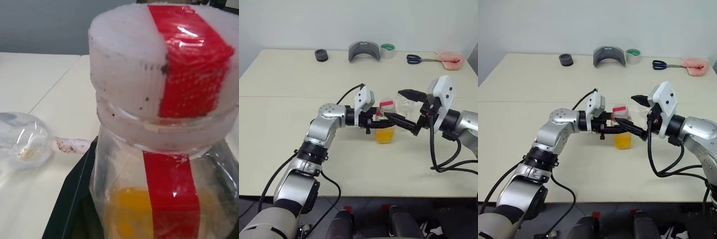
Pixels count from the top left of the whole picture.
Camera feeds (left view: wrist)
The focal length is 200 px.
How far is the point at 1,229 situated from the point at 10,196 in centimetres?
3.3

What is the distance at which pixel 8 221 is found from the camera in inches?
8.27

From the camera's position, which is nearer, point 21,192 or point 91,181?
point 91,181

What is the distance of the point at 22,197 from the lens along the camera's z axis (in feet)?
0.745

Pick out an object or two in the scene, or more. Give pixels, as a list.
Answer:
- clear wine glass (12, 141)

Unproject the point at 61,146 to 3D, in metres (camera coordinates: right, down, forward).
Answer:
(-0.065, 0.030, 0.235)

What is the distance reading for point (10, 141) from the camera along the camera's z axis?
240 millimetres

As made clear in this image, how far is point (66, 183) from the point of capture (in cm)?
6.6

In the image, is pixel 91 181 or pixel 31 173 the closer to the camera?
pixel 91 181

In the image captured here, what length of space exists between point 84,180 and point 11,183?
0.212 meters

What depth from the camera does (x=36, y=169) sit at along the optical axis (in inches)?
9.74

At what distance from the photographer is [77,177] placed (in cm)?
6.7

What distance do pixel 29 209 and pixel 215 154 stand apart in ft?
0.712

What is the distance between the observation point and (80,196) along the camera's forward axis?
0.202 feet

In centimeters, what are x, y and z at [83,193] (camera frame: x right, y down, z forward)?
(-1.1, 2.3, 6.2)

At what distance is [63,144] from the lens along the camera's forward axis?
235 millimetres

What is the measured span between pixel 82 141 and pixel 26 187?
80 millimetres
